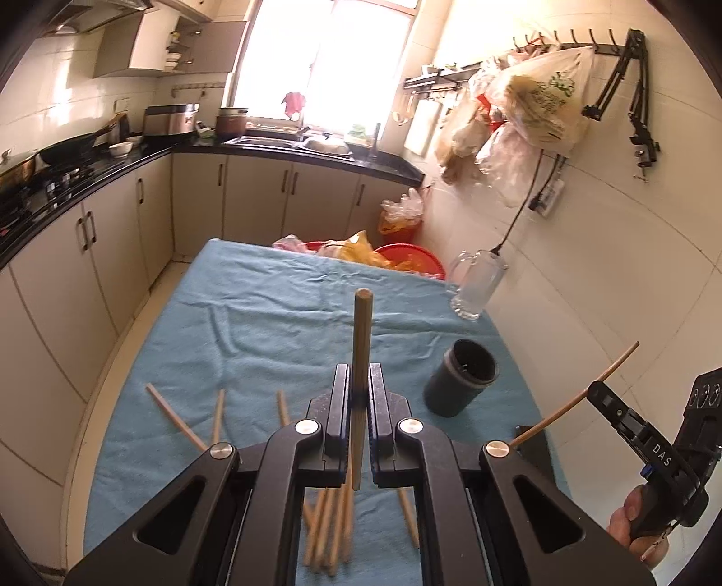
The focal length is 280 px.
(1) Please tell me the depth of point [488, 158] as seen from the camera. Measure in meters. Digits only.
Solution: 0.662
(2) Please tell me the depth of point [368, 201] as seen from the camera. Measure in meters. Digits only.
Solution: 1.489
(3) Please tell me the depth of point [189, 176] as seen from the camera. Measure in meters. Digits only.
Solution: 1.238
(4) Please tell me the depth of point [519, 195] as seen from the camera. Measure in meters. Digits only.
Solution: 0.667
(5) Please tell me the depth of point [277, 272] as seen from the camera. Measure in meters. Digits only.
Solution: 0.561
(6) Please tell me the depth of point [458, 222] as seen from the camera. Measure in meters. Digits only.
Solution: 1.046
